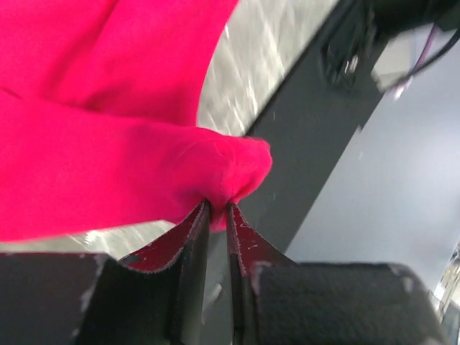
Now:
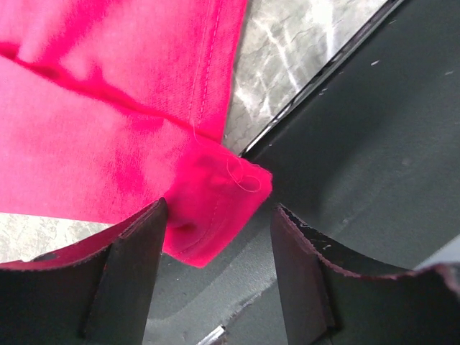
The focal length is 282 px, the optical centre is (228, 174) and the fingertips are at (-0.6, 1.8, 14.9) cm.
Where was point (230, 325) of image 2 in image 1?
[224, 282]
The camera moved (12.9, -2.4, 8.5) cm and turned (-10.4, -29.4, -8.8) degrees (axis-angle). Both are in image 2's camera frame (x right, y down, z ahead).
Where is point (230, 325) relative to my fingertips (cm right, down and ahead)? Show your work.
Same point in image 1: (224, 282)
Lens distortion: small
Without the rotation = (224, 282) rotated by (10.4, 29.4, 8.8) degrees = (362, 245)
Shift in x = 362 - 230 = 132 px
Pixels from centre = 362 - 228 = 134 px
Depth = (focal length · move right - pixels from centre · move ahead) / shift = (282 · 12.9 - 134 · 8.5) / 132 = (3637.8 - 1139) / 132 = 2498.8 / 132 = 18.9 cm
Right of the camera ≈ 0.1 cm
Down from the camera ≈ 10.3 cm
Offset = (right, down, depth) - fingertips = (0.1, 10.3, 18.9) - (-0.6, 1.8, 14.9) = (0.7, 8.5, 4.0) cm
Would closing now pinch that exact spot? no
